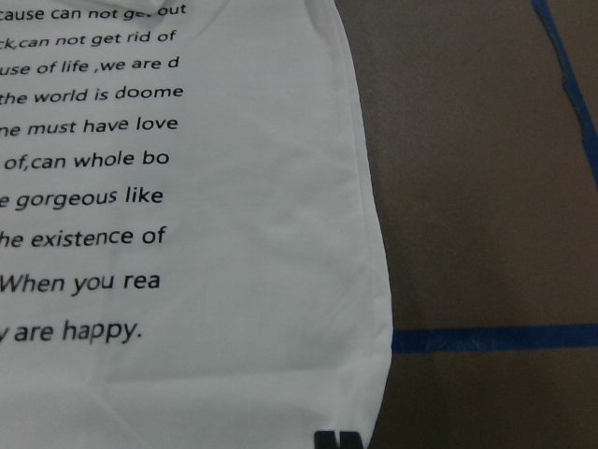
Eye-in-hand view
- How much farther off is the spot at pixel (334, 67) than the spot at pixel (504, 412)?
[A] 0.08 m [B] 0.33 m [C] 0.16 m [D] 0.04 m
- A
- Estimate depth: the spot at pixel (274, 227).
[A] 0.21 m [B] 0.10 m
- A
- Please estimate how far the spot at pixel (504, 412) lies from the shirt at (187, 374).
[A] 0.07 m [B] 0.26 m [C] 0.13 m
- C
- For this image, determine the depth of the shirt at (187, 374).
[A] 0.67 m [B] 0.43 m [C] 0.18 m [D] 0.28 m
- C
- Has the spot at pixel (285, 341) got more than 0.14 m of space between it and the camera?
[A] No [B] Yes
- B
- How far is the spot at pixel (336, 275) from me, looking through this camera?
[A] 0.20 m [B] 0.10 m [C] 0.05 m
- A
